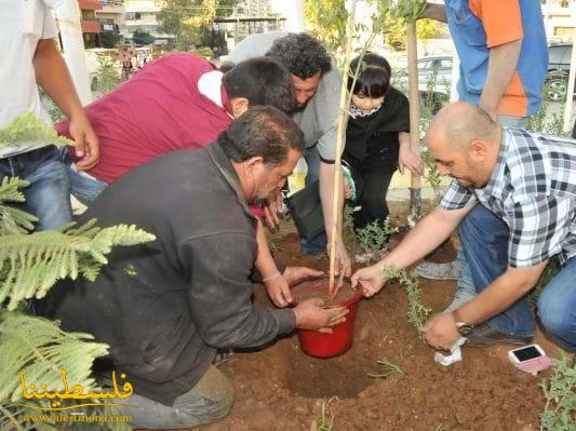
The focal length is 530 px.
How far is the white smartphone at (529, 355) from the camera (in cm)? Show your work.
Edges: (509, 358), (543, 349)
True span across the view ~ 16.7 cm
Span in pixels = sqrt((543 - 509)**2 + (358 - 349)**2) = 35 px
Depth = focal length * true span / span in pixels = 530 * 16.7 / 35 = 252.9 cm
